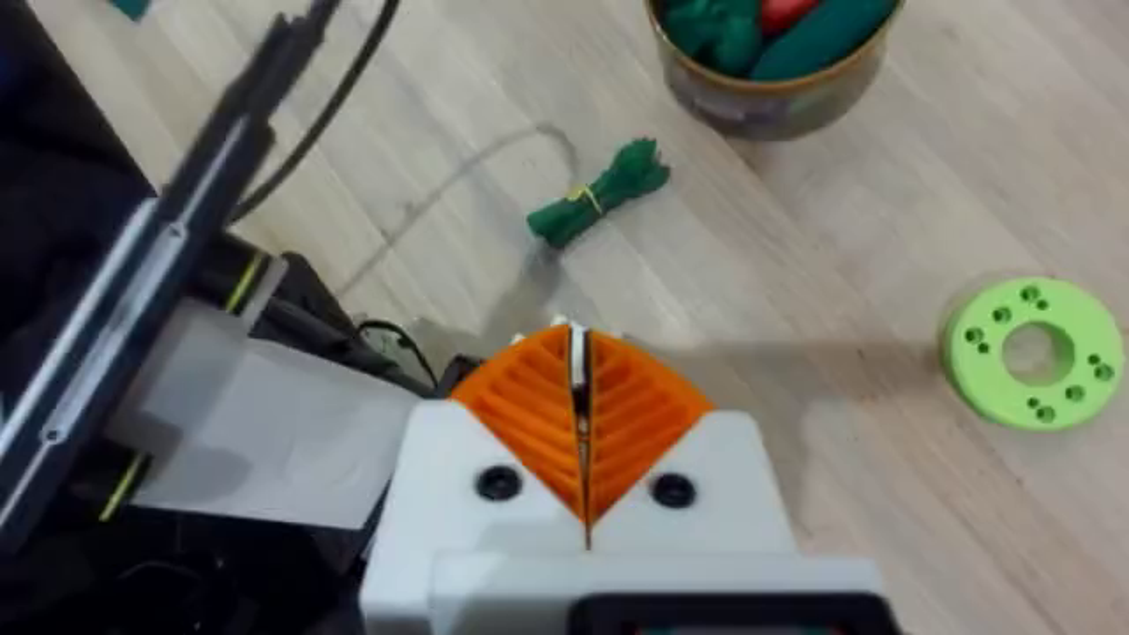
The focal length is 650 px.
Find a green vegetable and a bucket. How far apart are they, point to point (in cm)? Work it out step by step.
Green vegetable: pixel (600, 194), depth ≈ 42.7 cm
Bucket: pixel (775, 52), depth ≈ 35.2 cm
Offset in the image plane ≈ 11.3 cm
Depth offset = 42.7 − 35.2 = 7.5 cm
Distance = √(offset in the image plane² + depth offset²) = √(11.3² + 7.5²) = 13.6 cm
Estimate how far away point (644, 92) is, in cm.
44.3
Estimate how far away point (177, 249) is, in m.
0.158
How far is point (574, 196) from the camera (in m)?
0.425
